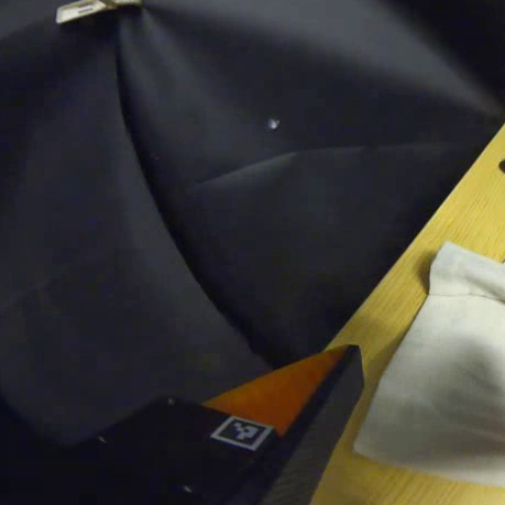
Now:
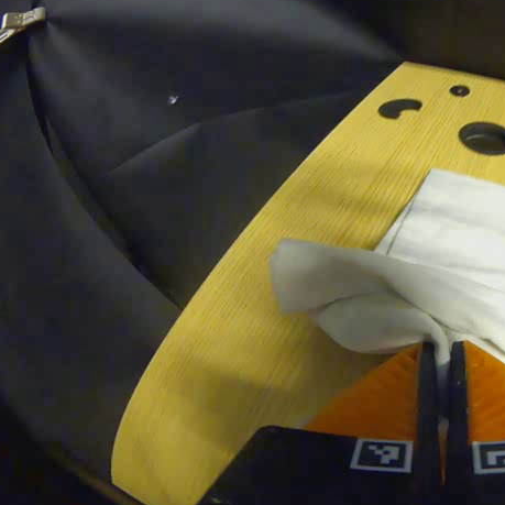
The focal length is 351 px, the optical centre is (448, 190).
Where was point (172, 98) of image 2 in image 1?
[272, 121]
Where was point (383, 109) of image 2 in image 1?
[503, 165]
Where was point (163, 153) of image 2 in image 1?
[249, 176]
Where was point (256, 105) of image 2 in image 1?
[360, 142]
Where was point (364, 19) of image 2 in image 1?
[485, 72]
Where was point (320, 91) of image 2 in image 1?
[427, 138]
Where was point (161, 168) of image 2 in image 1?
[243, 191]
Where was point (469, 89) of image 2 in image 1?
out of view
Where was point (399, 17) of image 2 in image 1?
out of view
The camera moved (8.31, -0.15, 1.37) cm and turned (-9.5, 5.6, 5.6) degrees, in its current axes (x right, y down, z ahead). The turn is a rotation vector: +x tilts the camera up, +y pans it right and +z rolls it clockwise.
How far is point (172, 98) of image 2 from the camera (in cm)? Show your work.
In image 1: (272, 121)
Lens distortion: too large to triangulate
Depth ≈ 33.0 cm
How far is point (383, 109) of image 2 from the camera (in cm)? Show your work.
In image 1: (503, 165)
Lens distortion: too large to triangulate
Depth ≈ 34.4 cm
